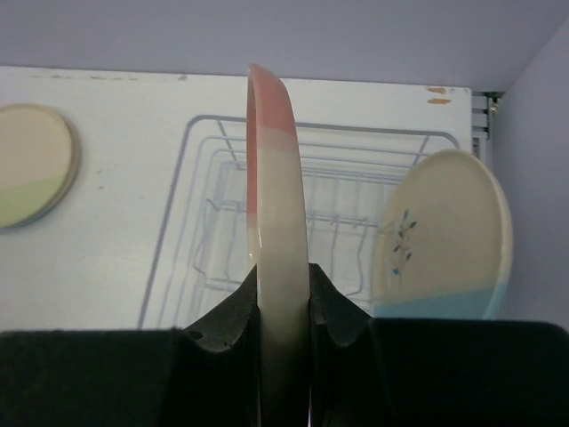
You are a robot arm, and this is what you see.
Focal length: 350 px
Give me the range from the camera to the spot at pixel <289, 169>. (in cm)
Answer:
About 10.9 centimeters from the camera.
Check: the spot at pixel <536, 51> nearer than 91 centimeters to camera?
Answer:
yep
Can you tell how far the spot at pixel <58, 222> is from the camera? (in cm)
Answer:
It's roughly 51.6 centimeters from the lens.
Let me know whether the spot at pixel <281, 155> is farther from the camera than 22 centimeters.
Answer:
nope
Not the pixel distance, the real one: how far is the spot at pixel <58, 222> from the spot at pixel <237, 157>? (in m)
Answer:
It comes to 0.286 meters.
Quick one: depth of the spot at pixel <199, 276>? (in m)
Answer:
It's about 0.470 meters away.
